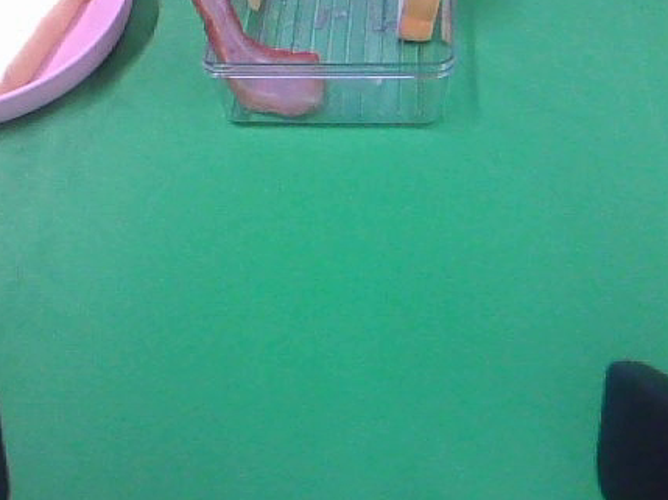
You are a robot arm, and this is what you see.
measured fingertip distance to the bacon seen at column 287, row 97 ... 319 mm.
